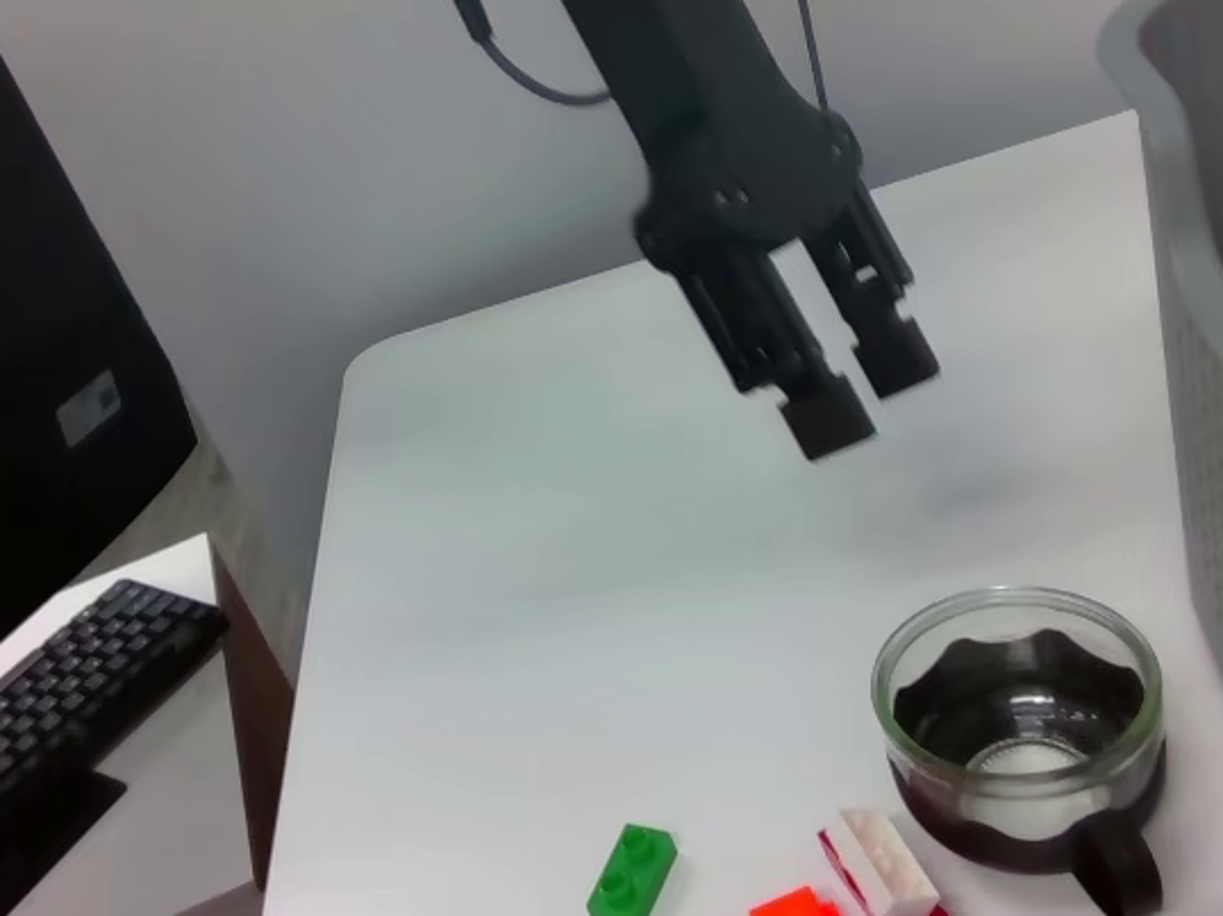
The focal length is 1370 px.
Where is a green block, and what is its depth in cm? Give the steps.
Location: (637, 869)
Endpoints: (605, 866), (660, 892)
Size in the image = √((660 − 605)² + (892 − 866)²) = 61 px
Physical size ≈ 1.8 cm
Distance = focal length × physical size ÷ size in the image = 1370 × 1.8 ÷ 61 = 40.4 cm
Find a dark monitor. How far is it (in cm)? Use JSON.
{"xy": [1, 419], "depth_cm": 83.1}
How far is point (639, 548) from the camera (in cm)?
55.5
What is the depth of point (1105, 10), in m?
0.731
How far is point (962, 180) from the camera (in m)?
0.718
